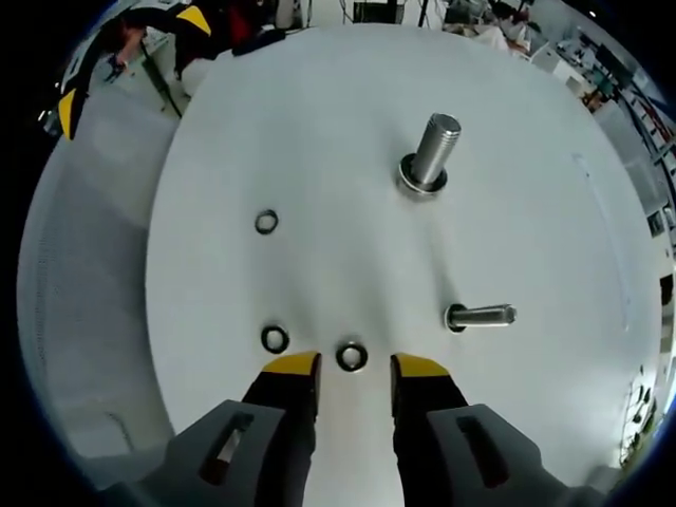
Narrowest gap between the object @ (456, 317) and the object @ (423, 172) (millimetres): 71
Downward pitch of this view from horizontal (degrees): 73
